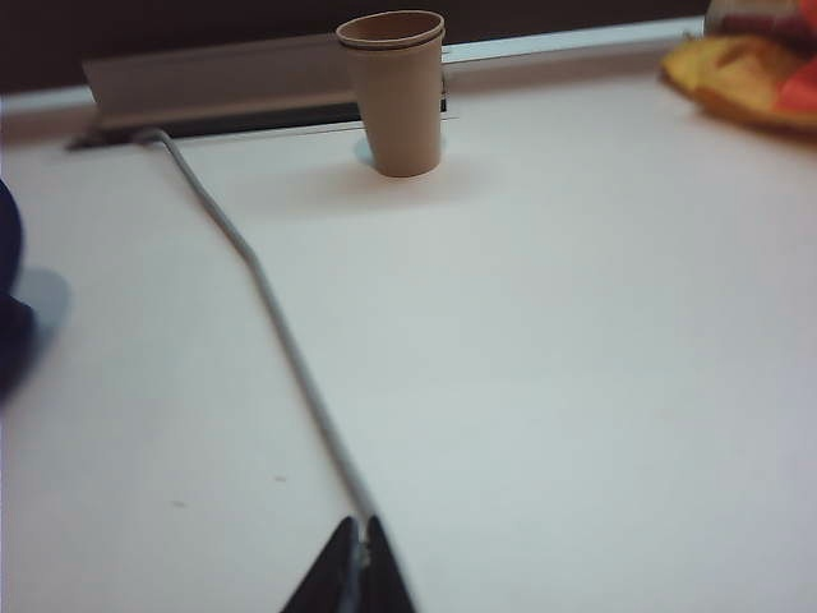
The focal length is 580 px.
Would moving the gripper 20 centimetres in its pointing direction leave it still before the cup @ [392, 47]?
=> yes
